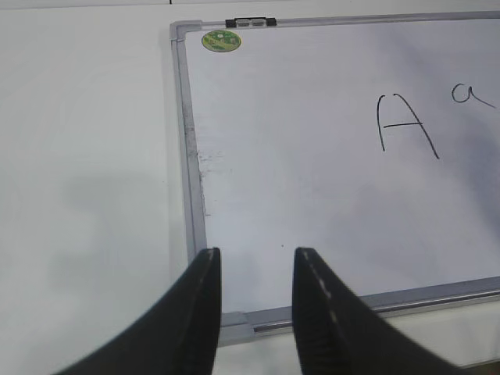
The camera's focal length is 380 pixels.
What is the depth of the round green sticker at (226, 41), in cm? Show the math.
Real size ≈ 5.5 cm
Edge pixels: (201, 41), (241, 41)
Apparent size = 241 − 201 = 40 px
Distance from the camera = focal length × real size / apparent size = 380 × 5.5 / 40 = 52.2 cm
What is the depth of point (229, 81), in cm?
48.8
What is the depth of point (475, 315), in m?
0.32
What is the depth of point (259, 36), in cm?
55.5
